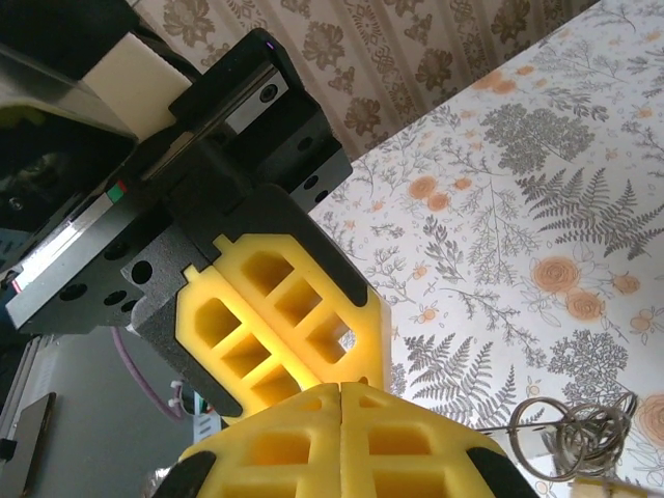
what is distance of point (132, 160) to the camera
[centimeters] 11.0 cm
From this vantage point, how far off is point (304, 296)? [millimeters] 105 mm
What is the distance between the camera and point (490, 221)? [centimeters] 46.8 cm
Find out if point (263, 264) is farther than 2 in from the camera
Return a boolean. True
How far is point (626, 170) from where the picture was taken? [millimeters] 420 mm
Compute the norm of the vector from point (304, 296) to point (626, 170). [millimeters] 454 mm
